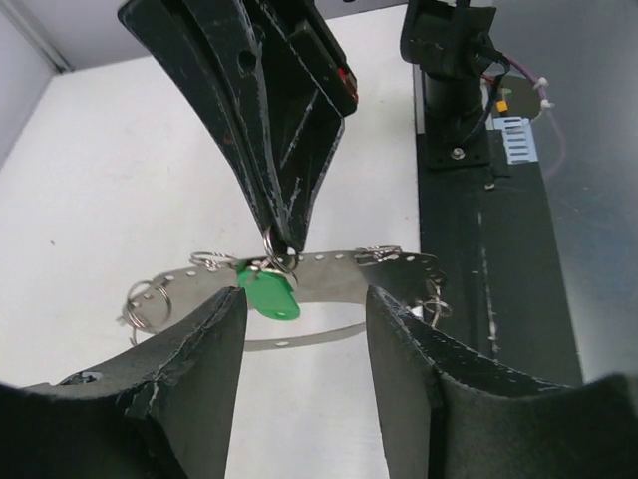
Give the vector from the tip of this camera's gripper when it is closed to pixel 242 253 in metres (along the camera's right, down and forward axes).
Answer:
(-0.084, -0.003, 0.355)

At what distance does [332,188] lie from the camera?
524mm

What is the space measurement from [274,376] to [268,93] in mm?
301

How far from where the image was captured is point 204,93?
0.18 metres

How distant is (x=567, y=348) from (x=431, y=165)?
0.23 m

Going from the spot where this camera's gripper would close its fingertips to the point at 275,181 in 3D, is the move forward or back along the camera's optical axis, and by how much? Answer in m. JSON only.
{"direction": "forward", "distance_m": 0.035}

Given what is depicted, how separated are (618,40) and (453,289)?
391mm

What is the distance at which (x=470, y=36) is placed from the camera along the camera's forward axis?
1.376 ft

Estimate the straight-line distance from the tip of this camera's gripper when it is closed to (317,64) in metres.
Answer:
0.12

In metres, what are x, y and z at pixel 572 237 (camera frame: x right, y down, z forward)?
(0.245, -0.002, 0.421)

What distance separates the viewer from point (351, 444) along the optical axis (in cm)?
37.4

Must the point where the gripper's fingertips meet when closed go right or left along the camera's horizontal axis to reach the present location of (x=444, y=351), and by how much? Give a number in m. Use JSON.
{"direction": "right", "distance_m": 0.031}

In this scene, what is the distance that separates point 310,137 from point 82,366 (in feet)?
1.39

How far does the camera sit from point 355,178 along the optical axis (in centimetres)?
52.2

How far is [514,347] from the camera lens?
0.38 metres

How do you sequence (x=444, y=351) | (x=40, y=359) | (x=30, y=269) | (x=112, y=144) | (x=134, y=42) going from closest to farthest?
(x=444, y=351) < (x=40, y=359) < (x=30, y=269) < (x=112, y=144) < (x=134, y=42)

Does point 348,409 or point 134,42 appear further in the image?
point 134,42

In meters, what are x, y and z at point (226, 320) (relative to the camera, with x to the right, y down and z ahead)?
(-0.025, 0.022, 0.114)

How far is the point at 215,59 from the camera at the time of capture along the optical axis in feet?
0.59

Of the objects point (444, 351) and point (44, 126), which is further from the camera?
point (44, 126)

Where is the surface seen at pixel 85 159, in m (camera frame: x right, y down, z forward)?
(-0.370, -0.127, 0.674)

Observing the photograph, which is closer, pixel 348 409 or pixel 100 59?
pixel 348 409

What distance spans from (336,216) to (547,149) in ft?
0.80

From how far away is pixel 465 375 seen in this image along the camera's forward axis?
0.07 metres

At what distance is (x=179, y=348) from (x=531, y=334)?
37.2 cm

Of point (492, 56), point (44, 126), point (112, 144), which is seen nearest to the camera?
point (492, 56)

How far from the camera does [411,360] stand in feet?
0.28
